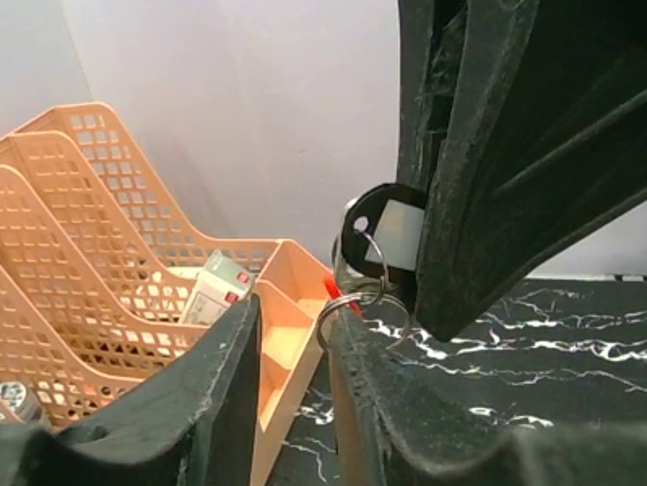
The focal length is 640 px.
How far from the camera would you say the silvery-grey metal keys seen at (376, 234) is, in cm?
Roughly 14.2 cm.
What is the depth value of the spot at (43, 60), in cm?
The depth is 78.3 cm.
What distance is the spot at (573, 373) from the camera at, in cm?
Close to 61.4 cm.
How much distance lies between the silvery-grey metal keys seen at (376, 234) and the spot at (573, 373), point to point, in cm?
approx 53.8 cm
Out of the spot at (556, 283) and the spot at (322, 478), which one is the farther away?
The spot at (556, 283) sits farther back.
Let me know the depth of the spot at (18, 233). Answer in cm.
The camera is 64.3 cm from the spot at (18, 233).
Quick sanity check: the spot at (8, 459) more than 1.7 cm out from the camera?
yes
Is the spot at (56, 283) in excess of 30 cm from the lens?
yes
